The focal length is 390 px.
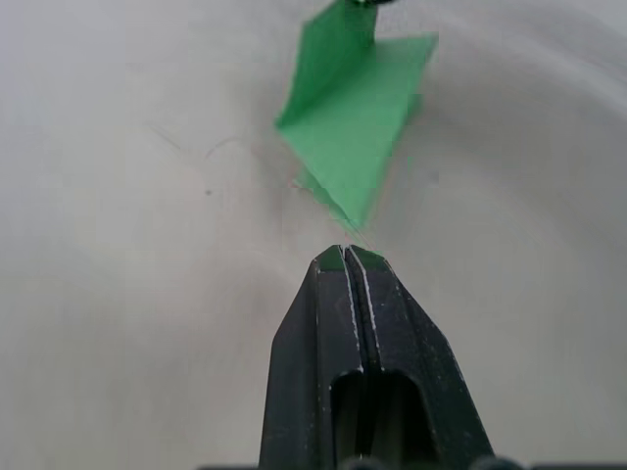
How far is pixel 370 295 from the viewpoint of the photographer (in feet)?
0.226

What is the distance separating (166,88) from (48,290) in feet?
0.357

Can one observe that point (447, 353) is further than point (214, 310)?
No

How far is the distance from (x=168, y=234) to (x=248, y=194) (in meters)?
0.036

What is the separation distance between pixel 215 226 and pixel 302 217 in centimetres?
3.5

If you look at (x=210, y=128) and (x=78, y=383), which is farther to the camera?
(x=210, y=128)

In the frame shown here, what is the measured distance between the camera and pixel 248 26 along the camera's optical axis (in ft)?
0.751

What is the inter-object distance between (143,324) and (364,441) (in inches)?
3.47

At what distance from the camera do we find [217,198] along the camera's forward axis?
15.8 centimetres

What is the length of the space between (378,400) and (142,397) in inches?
3.27

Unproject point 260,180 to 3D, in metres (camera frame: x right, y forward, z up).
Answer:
(-0.022, 0.167, 0.022)

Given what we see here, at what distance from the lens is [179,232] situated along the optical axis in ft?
0.479

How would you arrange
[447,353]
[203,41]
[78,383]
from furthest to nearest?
[203,41] > [78,383] > [447,353]

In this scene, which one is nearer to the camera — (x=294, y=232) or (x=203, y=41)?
(x=294, y=232)

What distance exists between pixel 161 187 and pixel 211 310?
57mm

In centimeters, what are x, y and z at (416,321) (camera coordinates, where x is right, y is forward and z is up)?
(1.8, 6.7, -1.5)

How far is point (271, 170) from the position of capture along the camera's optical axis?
0.171 m

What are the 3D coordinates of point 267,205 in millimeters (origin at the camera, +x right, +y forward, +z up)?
(-18, 161, 11)

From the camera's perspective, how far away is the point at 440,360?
62 millimetres

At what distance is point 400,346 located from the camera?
0.061m

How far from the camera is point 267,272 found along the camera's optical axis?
5.67 inches

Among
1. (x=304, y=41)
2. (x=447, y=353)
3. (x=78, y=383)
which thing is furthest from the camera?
(x=304, y=41)

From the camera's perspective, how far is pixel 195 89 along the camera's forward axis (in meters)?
0.190
